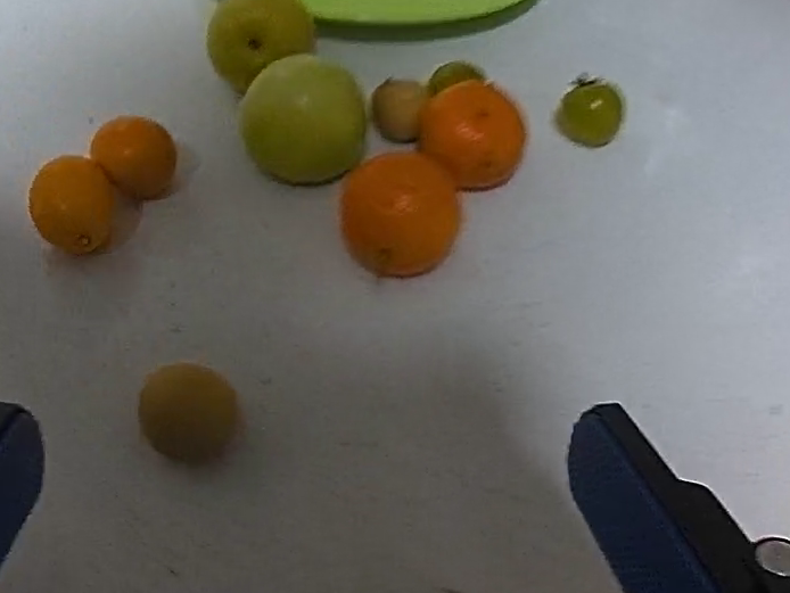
- Should the small brownish fruit near 189,411 go left or right if it is to be horizontally centred in this photo?
(A) left (B) right
- B
- Is the small brownish fruit near 189,411 narrow enough to fit in the gripper, which opens to 5.2 cm?
(A) No (B) Yes
- B
